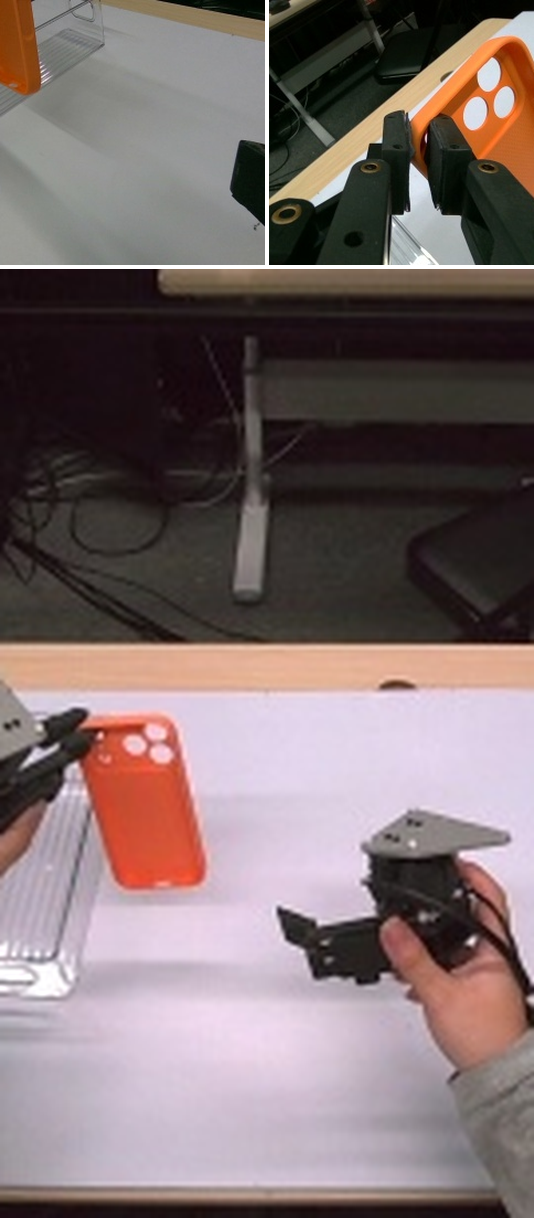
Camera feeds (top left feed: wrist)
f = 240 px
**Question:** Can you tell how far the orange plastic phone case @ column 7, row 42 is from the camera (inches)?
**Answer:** Maybe 6.5 in.

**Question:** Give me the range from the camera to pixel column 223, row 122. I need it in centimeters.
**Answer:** Looks like 25.5 cm.

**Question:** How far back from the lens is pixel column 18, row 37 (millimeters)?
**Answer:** It's about 143 mm away.

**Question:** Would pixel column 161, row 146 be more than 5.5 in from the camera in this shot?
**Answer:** Yes

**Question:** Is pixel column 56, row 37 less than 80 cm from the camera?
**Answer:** Yes

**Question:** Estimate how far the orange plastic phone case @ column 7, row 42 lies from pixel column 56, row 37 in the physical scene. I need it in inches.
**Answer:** ~9.4 in

